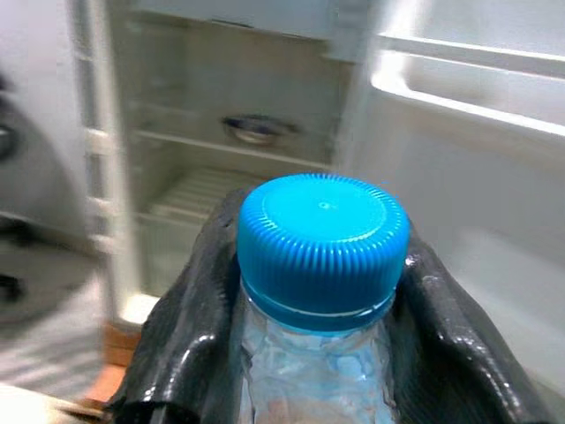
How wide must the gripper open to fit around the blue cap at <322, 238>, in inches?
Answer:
1.2in
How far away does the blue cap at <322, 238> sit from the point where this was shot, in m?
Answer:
0.059m
